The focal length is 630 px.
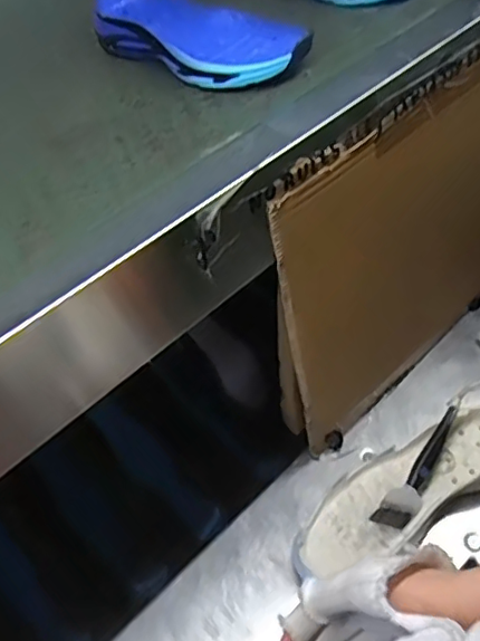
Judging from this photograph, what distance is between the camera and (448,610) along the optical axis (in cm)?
40.7

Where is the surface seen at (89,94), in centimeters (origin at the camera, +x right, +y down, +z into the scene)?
(-12.6, -19.0, 52.2)

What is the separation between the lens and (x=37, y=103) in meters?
0.530

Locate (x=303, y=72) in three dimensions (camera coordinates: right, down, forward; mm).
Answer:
(51, -203, 499)

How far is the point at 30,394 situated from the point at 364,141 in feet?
1.360

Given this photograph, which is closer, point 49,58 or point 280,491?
point 49,58

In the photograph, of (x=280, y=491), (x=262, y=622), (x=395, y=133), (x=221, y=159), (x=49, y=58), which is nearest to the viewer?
(x=221, y=159)

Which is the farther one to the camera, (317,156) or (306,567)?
(306,567)

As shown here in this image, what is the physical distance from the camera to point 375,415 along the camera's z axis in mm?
770

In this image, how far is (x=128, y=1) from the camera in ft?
1.855

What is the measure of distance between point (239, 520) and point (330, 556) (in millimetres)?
111

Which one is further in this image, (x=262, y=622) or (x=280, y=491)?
(x=280, y=491)

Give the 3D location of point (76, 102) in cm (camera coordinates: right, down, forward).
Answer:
(-13.5, -18.1, 51.6)

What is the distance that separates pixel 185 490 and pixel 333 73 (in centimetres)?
52.6

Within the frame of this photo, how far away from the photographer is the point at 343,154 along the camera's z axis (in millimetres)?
471

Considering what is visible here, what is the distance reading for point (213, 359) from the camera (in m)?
0.865

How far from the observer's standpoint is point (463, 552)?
656mm

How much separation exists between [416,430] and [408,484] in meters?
0.094

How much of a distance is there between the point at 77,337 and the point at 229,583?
29.5 cm

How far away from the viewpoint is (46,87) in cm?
54.2

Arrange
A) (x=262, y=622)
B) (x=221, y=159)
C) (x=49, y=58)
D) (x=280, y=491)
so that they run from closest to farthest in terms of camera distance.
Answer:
(x=221, y=159) < (x=49, y=58) < (x=262, y=622) < (x=280, y=491)

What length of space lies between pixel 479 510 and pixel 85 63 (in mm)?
615

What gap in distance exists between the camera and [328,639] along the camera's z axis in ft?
1.533
